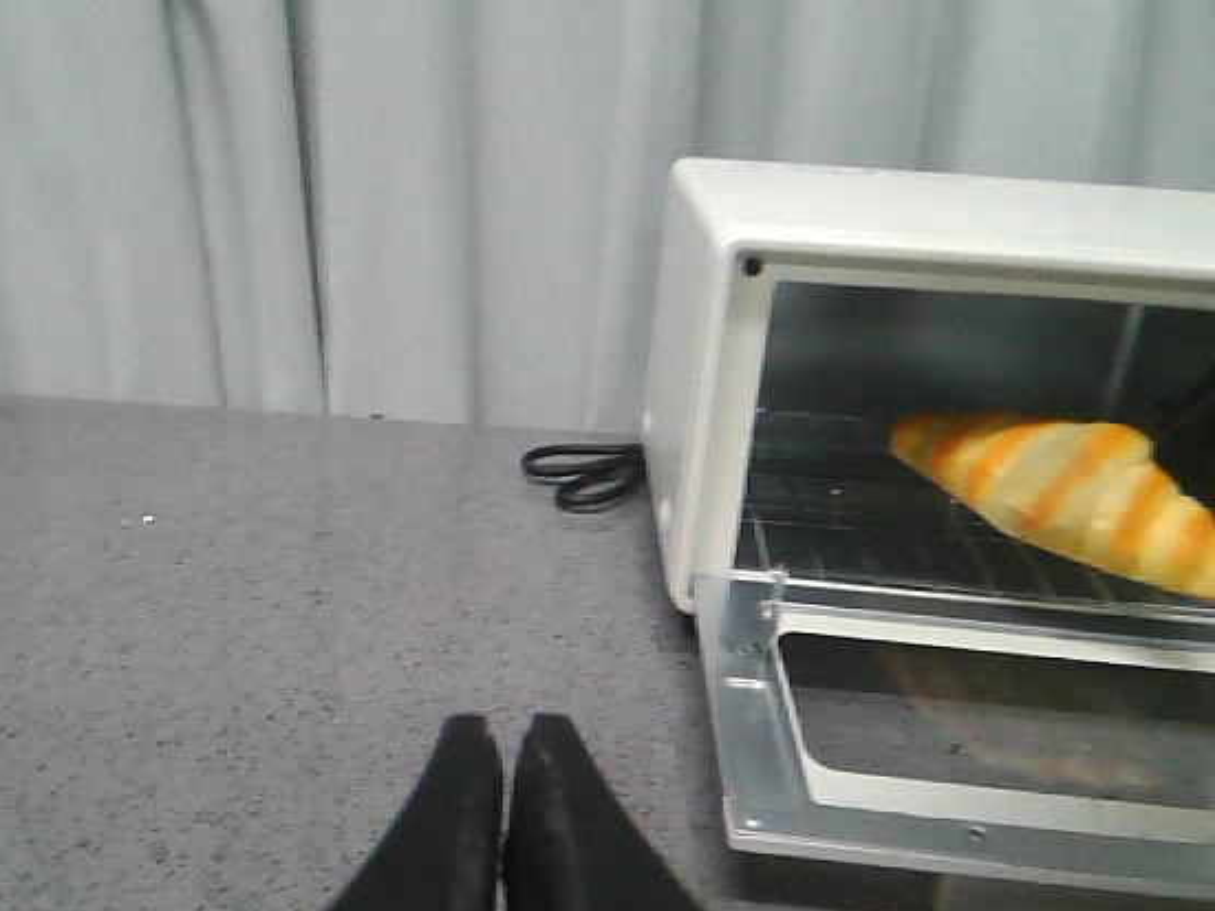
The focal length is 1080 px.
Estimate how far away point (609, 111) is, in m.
0.684
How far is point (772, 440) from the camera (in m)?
0.637
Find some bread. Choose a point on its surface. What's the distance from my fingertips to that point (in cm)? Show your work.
Where the fingertips would meet: pixel (506, 794), depth ≈ 11.6 cm
Bread: pixel (1079, 490), depth ≈ 44.8 cm
Ahead = object depth − fingertip depth = 44.8 − 11.6 = 33.2 cm
Right of the fingertips ≈ 23.3 cm
Down from the fingertips ≈ -3.1 cm
Total distance = √(ahead² + right² + down²) = √(33.2² + 23.3² + (-3.1)²) = 40.7 cm
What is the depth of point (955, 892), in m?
0.367
